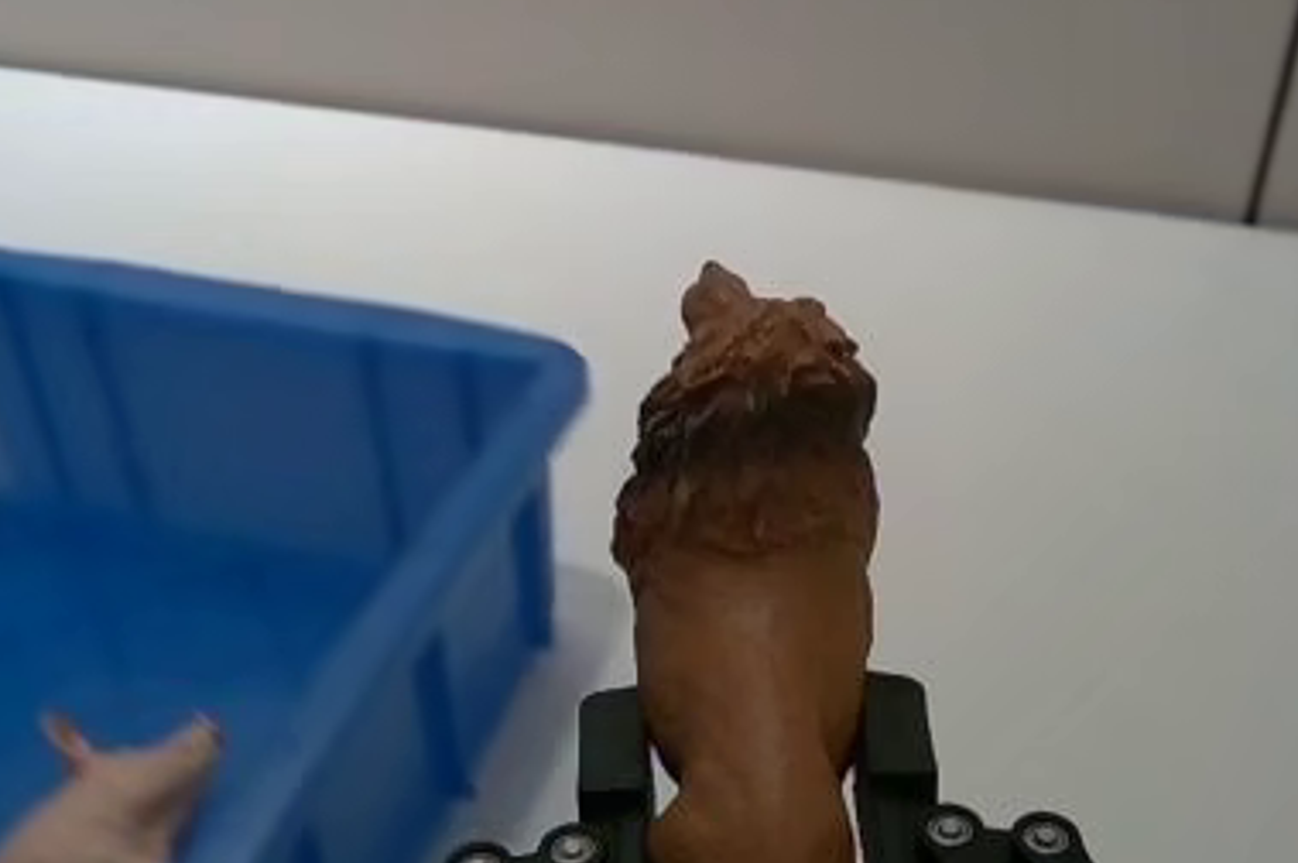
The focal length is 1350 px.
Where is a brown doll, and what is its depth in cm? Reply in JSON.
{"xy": [751, 556], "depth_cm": 16.6}
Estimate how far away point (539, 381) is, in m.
0.28
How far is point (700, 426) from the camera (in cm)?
16.9
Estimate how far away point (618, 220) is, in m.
0.50
